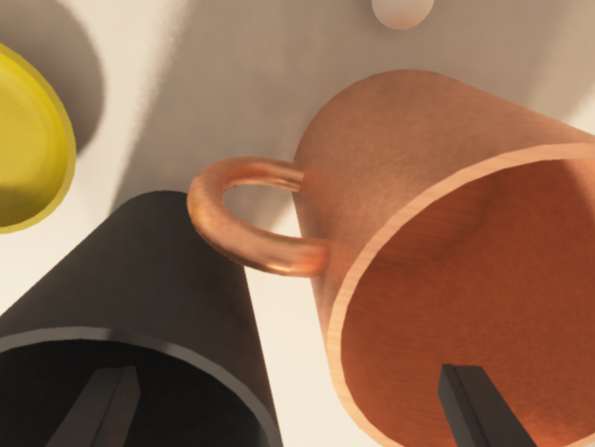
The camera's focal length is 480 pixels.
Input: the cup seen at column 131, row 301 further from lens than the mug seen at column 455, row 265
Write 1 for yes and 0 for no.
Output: 0
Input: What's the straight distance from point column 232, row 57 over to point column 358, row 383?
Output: ~0.122 metres
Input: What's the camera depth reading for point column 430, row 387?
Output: ~0.152 metres
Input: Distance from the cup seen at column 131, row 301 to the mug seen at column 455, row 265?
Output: ~0.144 metres
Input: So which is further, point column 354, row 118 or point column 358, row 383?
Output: point column 354, row 118
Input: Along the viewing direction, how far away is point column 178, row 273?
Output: ~0.128 metres
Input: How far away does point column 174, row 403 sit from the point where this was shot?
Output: ~0.177 metres
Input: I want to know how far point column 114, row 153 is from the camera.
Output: ~0.189 metres
